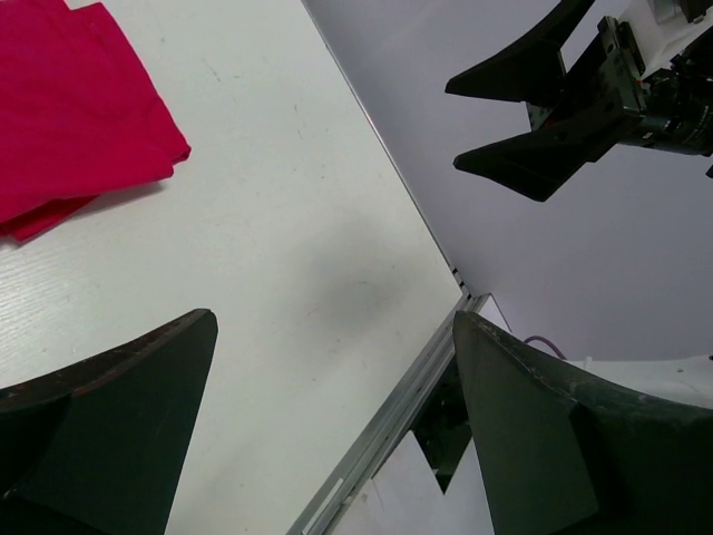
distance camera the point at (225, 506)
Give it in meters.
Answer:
Its depth is about 0.391 m.
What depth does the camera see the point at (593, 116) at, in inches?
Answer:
Maybe 11.3 in.
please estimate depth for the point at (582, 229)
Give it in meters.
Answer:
It's about 0.738 m away.
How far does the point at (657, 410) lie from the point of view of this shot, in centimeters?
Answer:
About 6.4 cm from the camera.
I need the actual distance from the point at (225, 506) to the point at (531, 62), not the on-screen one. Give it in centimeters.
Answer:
About 46.7 cm, straight-line.
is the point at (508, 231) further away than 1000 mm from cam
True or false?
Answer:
False.
